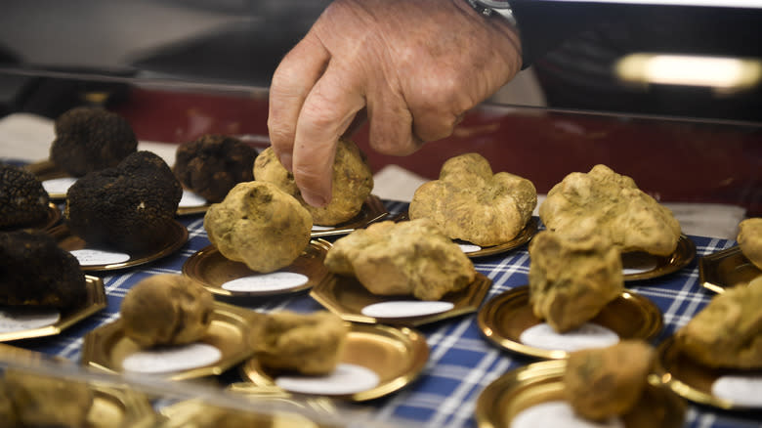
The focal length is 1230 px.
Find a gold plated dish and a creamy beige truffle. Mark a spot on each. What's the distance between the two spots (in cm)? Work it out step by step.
Gold plated dish: pixel (368, 354), depth ≈ 66.4 cm
Creamy beige truffle: pixel (402, 260), depth ≈ 72.0 cm
Offset across the image ≈ 5.2 cm
Depth offset = 72.0 - 66.4 = 5.6 cm
Distance = √(offset across the image² + depth offset²) = √(5.2² + 5.6²) = 7.6 cm
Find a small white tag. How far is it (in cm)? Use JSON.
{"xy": [332, 381], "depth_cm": 63.4}
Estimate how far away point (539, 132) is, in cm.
88.9
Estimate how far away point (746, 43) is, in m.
0.751
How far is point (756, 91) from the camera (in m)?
0.774
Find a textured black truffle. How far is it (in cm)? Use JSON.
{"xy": [125, 203], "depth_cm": 81.0}
